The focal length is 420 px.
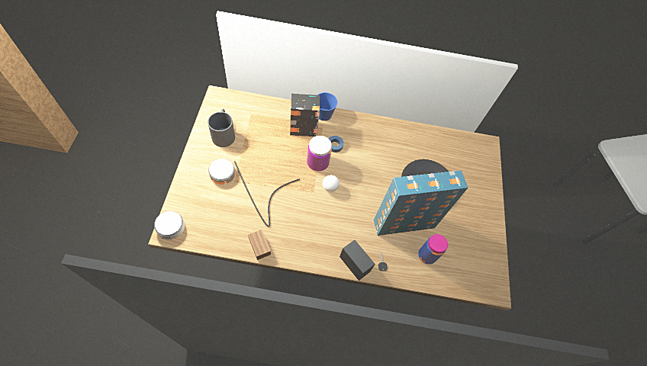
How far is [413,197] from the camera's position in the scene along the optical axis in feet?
3.67

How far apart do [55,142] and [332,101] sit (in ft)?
5.76

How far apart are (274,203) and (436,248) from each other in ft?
1.73

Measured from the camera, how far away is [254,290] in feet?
2.82

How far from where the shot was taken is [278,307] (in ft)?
2.96

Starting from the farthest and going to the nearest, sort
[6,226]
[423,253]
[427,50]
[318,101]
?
[6,226] → [427,50] → [318,101] → [423,253]

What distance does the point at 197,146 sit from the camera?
4.738ft

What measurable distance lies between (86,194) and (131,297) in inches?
60.42

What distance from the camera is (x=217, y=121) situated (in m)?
1.45

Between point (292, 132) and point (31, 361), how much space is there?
64.46 inches

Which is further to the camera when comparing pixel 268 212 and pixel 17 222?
pixel 17 222

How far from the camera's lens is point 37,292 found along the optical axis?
2057 mm

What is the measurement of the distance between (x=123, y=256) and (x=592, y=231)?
8.776 ft

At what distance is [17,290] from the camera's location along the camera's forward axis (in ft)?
6.73

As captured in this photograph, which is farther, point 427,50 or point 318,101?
point 427,50

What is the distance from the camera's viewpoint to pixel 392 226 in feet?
4.24

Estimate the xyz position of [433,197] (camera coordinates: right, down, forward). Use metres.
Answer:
(0.302, 0.039, 1.142)

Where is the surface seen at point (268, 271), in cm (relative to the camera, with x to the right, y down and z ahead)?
(-29.3, 46.7, 221.1)

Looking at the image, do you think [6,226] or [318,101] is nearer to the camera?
[318,101]

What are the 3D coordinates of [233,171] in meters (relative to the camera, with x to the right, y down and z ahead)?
(-0.297, -0.039, 1.371)

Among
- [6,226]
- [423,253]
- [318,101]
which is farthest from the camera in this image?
[6,226]

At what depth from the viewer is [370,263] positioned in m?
1.21

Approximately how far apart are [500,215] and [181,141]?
1888 mm
